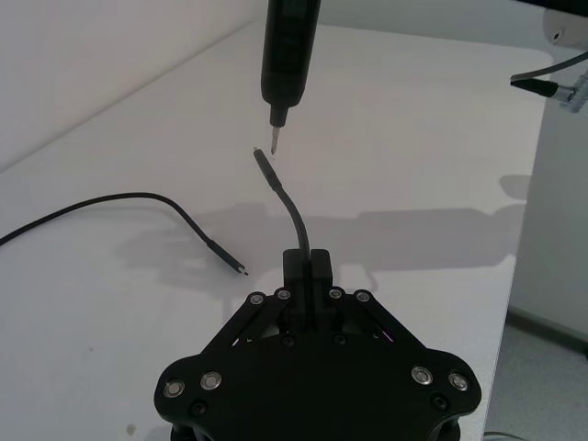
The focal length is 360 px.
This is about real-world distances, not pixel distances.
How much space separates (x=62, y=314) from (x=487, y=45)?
2.265ft

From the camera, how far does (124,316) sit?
0.875ft

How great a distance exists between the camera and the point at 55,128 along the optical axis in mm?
466

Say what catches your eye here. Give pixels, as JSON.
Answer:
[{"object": "held plug", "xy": [263, 158]}]

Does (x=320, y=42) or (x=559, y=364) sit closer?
(x=320, y=42)

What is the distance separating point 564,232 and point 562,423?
454mm

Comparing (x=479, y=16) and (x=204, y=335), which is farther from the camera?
(x=479, y=16)

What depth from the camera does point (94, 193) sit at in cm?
37.5

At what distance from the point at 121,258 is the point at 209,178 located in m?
0.119

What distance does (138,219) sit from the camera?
0.342 m

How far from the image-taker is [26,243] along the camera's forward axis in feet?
1.079

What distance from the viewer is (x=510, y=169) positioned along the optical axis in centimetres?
35.5

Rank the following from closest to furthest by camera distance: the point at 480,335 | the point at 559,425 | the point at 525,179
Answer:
the point at 480,335
the point at 525,179
the point at 559,425

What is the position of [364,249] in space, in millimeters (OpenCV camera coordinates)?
(58, 22, 295)

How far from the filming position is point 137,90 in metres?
0.556

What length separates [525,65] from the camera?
0.522m

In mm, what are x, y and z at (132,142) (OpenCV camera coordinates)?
(-197, -98, 443)

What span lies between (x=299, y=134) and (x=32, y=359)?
0.327 metres
